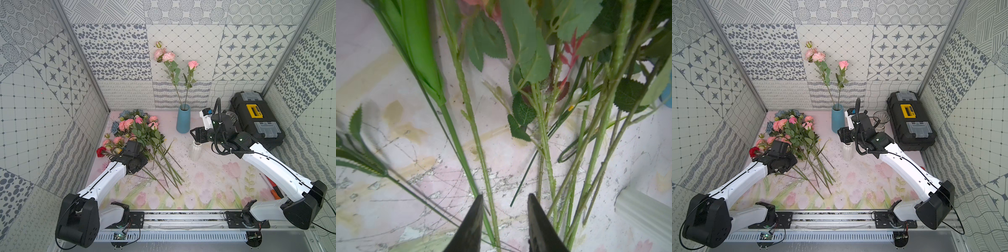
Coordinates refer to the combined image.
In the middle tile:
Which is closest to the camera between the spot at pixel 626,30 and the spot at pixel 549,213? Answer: The spot at pixel 626,30.
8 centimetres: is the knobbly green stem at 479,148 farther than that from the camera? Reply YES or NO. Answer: YES.
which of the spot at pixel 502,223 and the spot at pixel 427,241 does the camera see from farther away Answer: The spot at pixel 502,223.
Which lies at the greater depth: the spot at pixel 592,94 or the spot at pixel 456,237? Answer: The spot at pixel 592,94.
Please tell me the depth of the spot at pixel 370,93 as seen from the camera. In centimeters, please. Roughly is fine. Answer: Approximately 11 centimetres.
